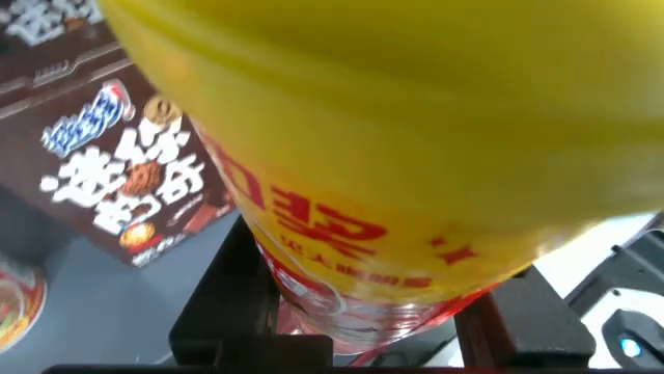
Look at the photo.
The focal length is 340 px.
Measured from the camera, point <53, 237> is 263 mm away.
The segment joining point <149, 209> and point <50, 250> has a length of 113 mm.
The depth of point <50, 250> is 257 mm.
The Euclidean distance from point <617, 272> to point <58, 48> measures 531 mm.
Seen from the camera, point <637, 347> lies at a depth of 344 mm.
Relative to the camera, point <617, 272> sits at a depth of 389 mm.
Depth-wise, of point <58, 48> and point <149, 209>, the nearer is point <58, 48>.
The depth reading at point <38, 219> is 271 mm.
